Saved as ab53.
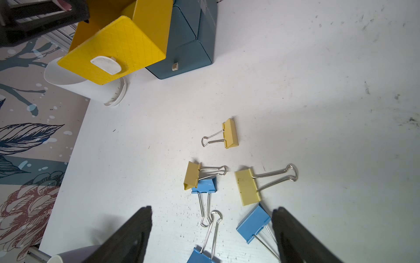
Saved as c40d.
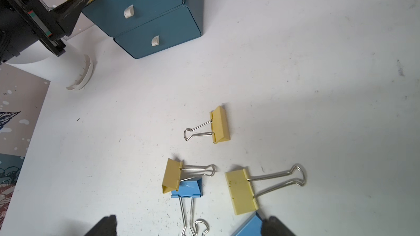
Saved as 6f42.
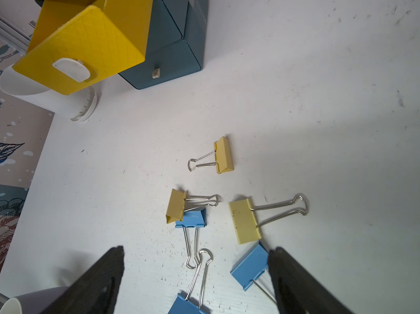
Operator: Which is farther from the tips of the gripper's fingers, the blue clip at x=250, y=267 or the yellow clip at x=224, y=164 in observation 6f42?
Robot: The yellow clip
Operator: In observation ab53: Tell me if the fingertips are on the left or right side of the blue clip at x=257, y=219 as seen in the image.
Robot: Left
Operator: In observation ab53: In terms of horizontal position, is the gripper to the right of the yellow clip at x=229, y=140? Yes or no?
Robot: No
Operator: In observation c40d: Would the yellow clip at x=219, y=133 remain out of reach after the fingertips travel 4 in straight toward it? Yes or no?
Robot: Yes
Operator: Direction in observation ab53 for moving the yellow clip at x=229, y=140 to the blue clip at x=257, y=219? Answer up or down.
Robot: Down
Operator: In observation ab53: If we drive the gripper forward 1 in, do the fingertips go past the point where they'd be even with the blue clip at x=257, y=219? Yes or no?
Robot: No
